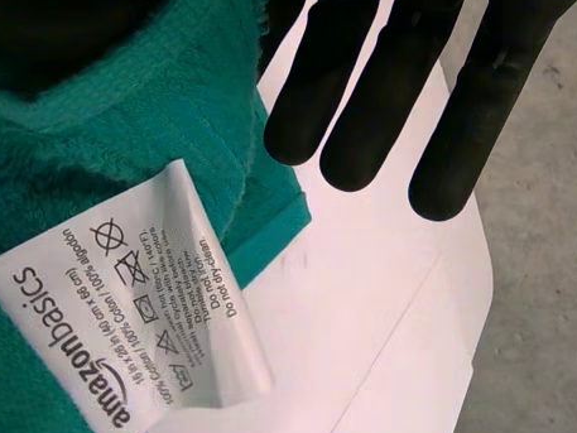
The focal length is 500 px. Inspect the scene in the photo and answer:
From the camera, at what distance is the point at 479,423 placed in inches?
28.16

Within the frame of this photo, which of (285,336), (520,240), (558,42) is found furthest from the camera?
(520,240)

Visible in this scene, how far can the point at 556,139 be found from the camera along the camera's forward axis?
1.739 feet

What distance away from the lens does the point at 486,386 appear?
2.253 feet

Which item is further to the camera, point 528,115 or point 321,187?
point 528,115

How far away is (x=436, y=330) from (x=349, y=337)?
15.1 cm

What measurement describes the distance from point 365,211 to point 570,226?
346mm

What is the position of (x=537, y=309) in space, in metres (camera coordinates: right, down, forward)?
(0.305, 0.114, 0.611)

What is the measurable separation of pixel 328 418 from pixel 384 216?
0.150m

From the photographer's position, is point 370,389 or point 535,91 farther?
point 535,91

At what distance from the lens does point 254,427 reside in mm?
215

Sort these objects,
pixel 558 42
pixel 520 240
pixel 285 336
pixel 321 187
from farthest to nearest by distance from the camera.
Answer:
1. pixel 520 240
2. pixel 558 42
3. pixel 321 187
4. pixel 285 336

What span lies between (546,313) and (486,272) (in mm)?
100

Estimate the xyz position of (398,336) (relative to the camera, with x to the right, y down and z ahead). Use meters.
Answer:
(0.076, 0.083, 0.347)

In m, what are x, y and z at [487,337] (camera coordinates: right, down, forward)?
(0.263, 0.159, 0.659)

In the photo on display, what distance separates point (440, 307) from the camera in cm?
42.6

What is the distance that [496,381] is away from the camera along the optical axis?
676mm

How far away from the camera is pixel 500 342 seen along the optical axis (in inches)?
25.65

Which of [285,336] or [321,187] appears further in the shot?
[321,187]

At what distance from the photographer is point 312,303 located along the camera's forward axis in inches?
10.41

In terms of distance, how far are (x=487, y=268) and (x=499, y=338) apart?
0.392 feet

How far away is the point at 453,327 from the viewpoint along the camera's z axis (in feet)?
1.479

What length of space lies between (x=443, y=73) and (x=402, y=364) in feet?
1.162
